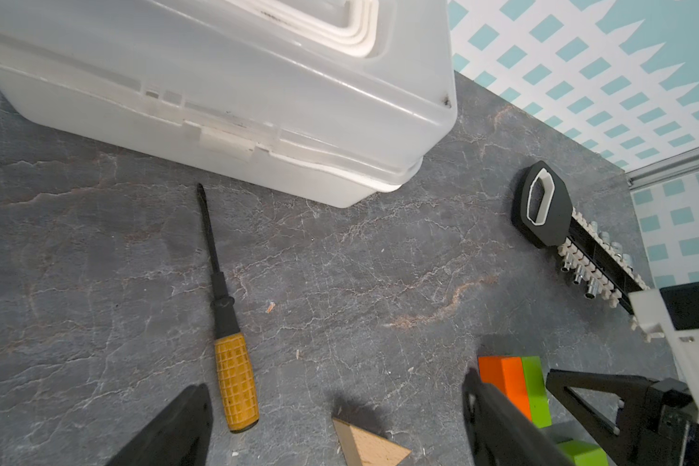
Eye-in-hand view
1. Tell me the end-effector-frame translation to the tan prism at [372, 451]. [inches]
right: 1.1 inches, then down: 5.6 inches, then forward: 2.7 inches
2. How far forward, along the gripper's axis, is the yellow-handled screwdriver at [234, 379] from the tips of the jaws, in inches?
3.0 inches
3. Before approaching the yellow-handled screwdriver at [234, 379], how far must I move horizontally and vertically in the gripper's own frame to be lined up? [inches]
left: 2.5 inches, then down: 3.3 inches
